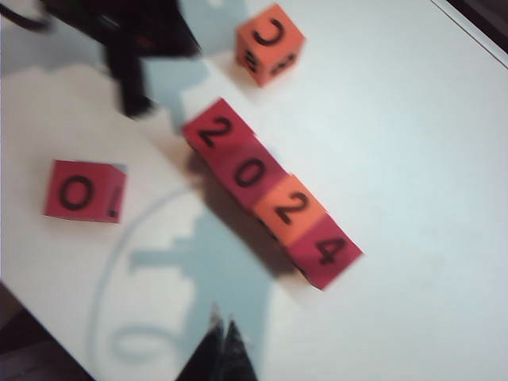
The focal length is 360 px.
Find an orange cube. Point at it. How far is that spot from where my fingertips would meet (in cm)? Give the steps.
Where the fingertips would meet: at (224, 329), depth ≈ 9.6 cm
Orange cube: at (271, 41), depth ≈ 35.7 cm
Forward = object depth - fingertip depth = 35.7 - 9.6 = 26.1 cm
Right of the fingertips ≈ 2.1 cm
Down from the fingertips ≈ -18.3 cm
Straight-line distance = √(forward² + right² + down²) = √(26.1² + 2.1² + (-18.3)²) = 31.9 cm
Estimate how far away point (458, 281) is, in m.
0.381
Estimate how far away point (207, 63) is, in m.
0.402
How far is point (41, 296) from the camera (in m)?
0.351
